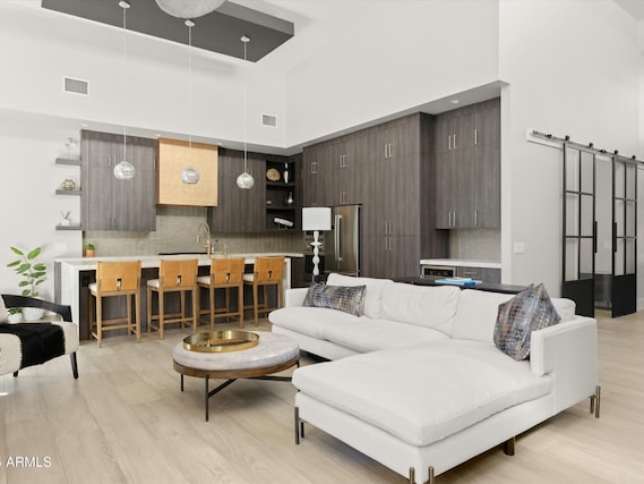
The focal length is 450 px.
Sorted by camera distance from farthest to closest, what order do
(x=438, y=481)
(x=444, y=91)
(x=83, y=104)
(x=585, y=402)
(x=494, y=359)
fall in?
(x=83, y=104) > (x=444, y=91) > (x=585, y=402) > (x=494, y=359) > (x=438, y=481)

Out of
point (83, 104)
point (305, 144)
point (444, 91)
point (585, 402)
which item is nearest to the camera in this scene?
point (585, 402)

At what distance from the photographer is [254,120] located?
26.8ft

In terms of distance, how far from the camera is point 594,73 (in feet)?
20.6

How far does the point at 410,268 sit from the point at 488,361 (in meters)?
3.74

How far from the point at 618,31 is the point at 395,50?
3.60 m

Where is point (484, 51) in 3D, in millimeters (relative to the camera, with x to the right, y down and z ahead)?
(1828, -2131, 5000)

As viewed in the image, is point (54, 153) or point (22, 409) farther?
point (54, 153)

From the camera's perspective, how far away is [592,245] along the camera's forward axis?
625 cm

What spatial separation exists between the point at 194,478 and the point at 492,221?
14.9 ft

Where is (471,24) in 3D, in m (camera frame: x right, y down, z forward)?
(1.71, -2.49, 5.12)

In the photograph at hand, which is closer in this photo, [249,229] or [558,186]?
[558,186]

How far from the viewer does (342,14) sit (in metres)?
6.29

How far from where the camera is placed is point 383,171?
6.70 metres

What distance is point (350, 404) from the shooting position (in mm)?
2193

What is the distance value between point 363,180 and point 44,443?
5.38 meters

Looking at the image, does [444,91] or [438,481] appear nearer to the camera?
[438,481]

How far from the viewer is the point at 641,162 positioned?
7.25 meters

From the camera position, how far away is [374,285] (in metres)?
4.45

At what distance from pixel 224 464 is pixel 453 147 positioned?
4950mm

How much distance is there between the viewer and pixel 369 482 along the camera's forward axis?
86.3 inches

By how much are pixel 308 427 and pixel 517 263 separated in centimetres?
344

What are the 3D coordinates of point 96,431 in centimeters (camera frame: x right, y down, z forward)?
(-140, 117, 283)
